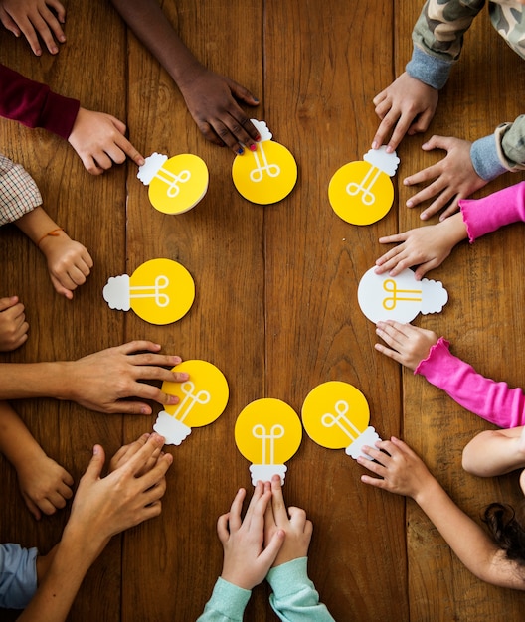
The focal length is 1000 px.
<question>In the real world, how wide is the yellow paper light bulb cutout @ (153,291)? Roughly is fine.</question>
<answer>Around 0.1 m across.</answer>
